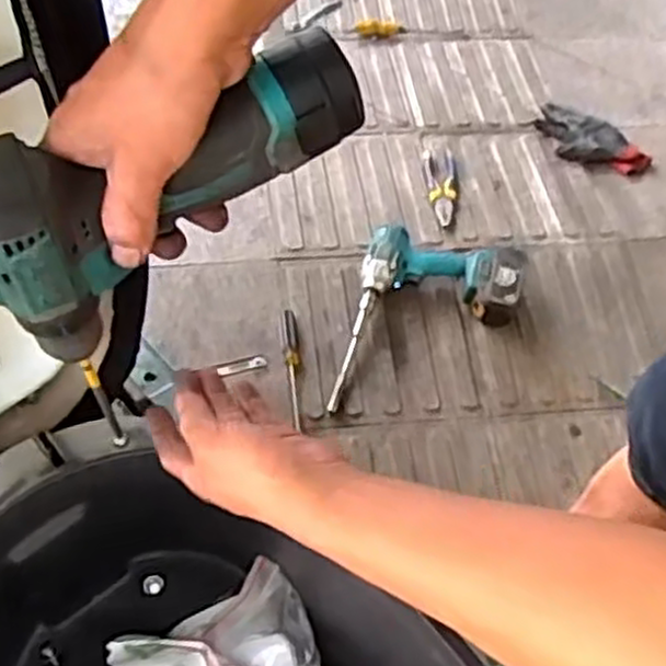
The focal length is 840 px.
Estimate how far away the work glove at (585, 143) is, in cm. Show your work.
Edges: (534, 120), (651, 164)
True size parallel to the image plane ~ 23.7 cm
Size in pixels = sqrt((651 - 534)**2 + (164 - 120)**2) = 125 px
Distance from the camera = focal length * true size / size in pixels = 840 * 23.7 / 125 = 159.3 cm
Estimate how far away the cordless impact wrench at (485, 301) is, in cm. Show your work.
Edges: (381, 226), (334, 416)
True size parallel to the image plane ~ 30.9 cm
Size in pixels = sqrt((381 - 334)**2 + (416 - 226)**2) = 196 px
Distance from the camera = focal length * true size / size in pixels = 840 * 30.9 / 196 = 132.4 cm
